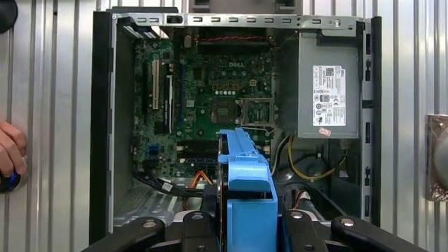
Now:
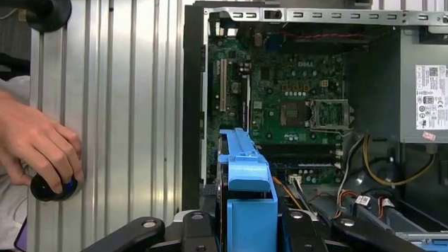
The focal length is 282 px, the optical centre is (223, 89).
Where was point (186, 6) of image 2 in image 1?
[95, 13]
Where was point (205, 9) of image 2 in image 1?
[113, 15]
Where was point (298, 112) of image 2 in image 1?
[229, 110]
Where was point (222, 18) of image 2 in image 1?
[131, 22]
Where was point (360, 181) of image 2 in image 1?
[290, 176]
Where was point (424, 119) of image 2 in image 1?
[320, 116]
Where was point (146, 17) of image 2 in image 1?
[88, 20]
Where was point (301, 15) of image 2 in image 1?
[200, 19]
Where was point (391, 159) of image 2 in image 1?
[319, 155]
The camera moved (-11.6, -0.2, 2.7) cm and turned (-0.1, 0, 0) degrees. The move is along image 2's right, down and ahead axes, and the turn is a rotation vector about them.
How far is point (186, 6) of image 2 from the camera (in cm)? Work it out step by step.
In image 1: (95, 13)
Lens distortion: small
With the camera's turn undone = (95, 13) rotated by (0.1, 0, 0) degrees = (95, 12)
Parallax in x = 95 − 186 = -91 px
Pixels from centre = 95 − 223 = -128 px
Depth = (focal length × move right − pixels from centre × move ahead) ÷ parallax = (282 × (-11.6) − (-128) × 2.7) ÷ (-91) = (-3271.2 − (-345.6)) ÷ (-91) = -2925.6 ÷ (-91) = 32.1 cm
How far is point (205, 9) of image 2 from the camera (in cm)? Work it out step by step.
In image 1: (113, 15)
Lens distortion: small
With the camera's turn undone = (113, 15) rotated by (0.1, 0, 0) degrees = (113, 14)
Parallax in x = 113 − 205 = -92 px
Pixels from centre = 113 − 223 = -110 px
Depth = (focal length × move right − pixels from centre × move ahead) ÷ parallax = (282 × (-11.6) − (-110) × 2.7) ÷ (-92) = (-3271.2 − (-297)) ÷ (-92) = -2974.2 ÷ (-92) = 32.3 cm
